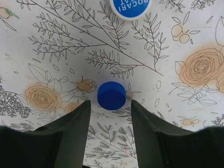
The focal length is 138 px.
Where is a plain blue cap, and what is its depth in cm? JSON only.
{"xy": [111, 95], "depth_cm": 13.3}
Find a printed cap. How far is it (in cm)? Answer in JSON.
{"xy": [130, 6], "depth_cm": 9.1}
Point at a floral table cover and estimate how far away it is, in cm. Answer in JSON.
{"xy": [182, 42], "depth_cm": 11.9}
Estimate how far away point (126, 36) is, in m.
0.12
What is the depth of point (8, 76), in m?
0.14
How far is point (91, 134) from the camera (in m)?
0.19
